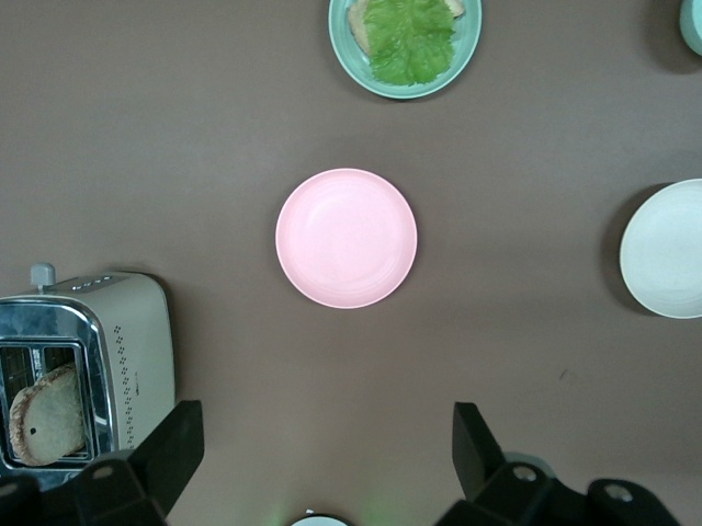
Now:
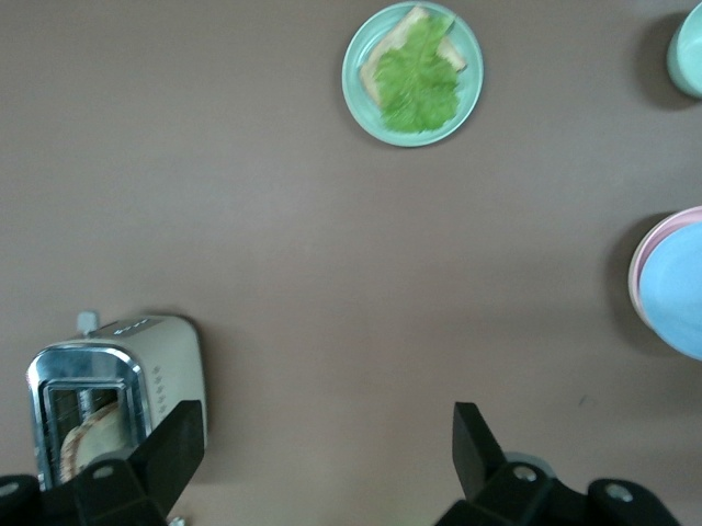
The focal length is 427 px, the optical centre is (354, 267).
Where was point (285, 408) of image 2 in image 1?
[258, 373]
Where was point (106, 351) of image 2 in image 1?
[62, 307]
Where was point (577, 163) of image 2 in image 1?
[575, 126]
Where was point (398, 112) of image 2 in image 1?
[388, 60]
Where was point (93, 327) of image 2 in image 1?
[49, 281]
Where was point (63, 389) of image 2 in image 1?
[14, 346]
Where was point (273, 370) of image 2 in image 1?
[246, 334]
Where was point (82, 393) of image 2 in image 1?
[35, 352]
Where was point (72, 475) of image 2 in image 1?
[23, 440]
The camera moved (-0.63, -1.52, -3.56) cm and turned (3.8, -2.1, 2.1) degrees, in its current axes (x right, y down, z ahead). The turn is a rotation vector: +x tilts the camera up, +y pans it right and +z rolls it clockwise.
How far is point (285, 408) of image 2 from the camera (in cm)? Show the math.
Match in image 1: (258, 373)
Lens distortion: small
Without the rotation = (258, 373) rotated by (-3.8, 2.1, -2.1) degrees = (277, 406)
Shift in x = 277 - 285 = -8 px, too small to triangulate
Depth: about 68.1 cm
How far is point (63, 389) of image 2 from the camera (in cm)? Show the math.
Match in image 1: (14, 346)
Lens distortion: small
Without the rotation = (14, 346) rotated by (-3.8, 2.1, -2.1) degrees = (37, 385)
Shift in x = 37 - 63 = -26 px
Pixels from centre = 37 - 354 = -317 px
Depth = (focal length * move right - pixels from centre * move ahead) / shift = (427 * (-0.63) - (-317) * (-3.56)) / (-26) = (-269.01 - 1128.52) / (-26) = -1397.53 / (-26) = 53.8 cm
